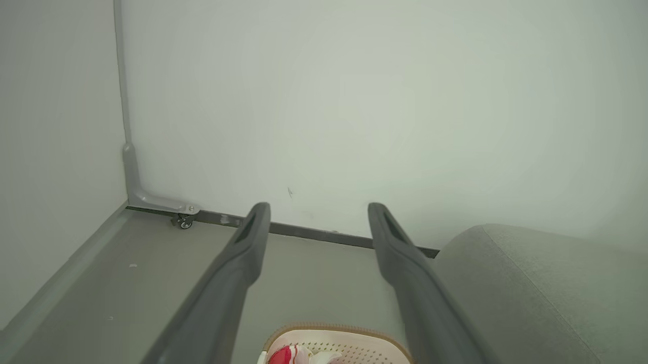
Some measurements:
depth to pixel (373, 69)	673 mm
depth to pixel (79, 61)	484 mm
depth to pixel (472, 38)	638 mm
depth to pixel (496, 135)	783 mm
